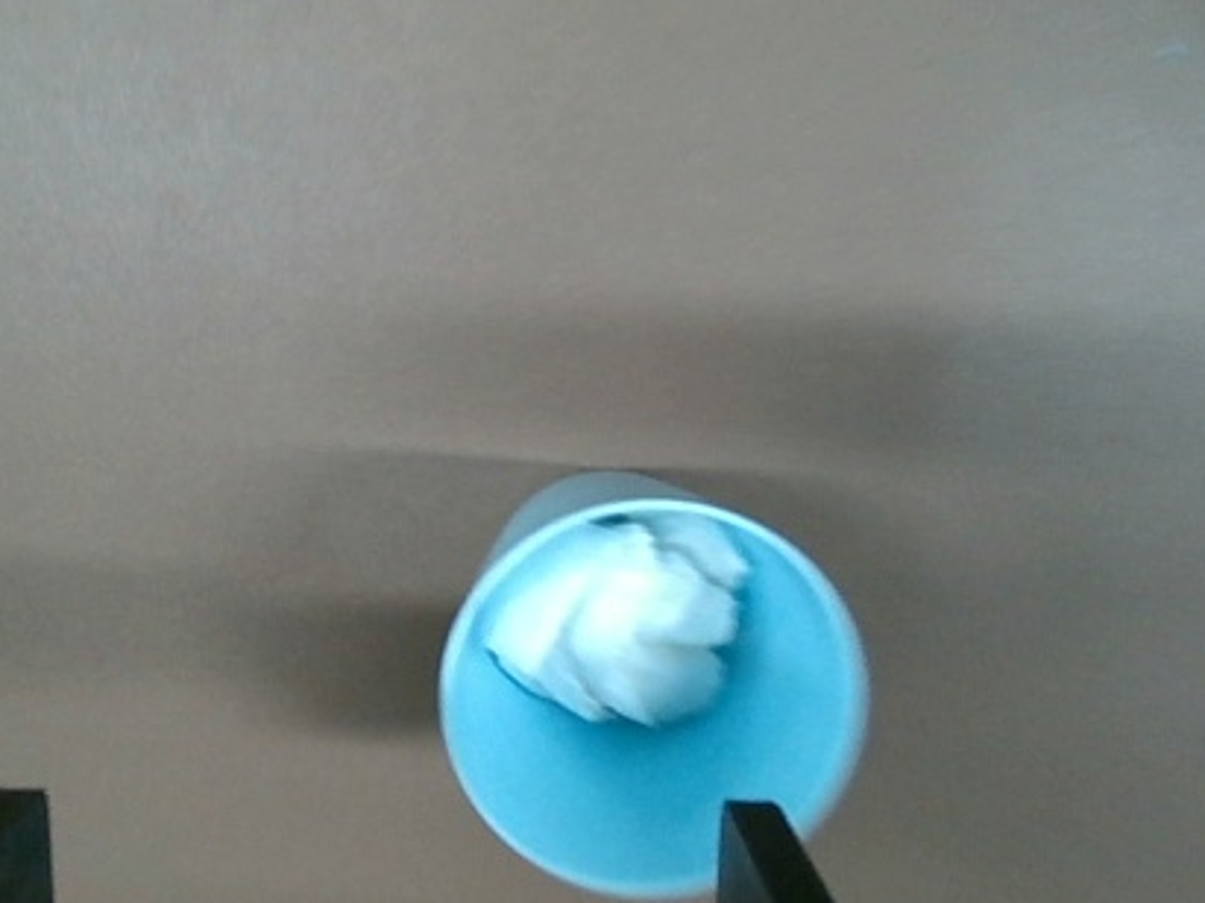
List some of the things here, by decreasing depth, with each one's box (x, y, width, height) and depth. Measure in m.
1. white crumpled tissue: [487, 513, 264, 214], 0.254 m
2. light blue cup: [440, 472, 428, 428], 0.244 m

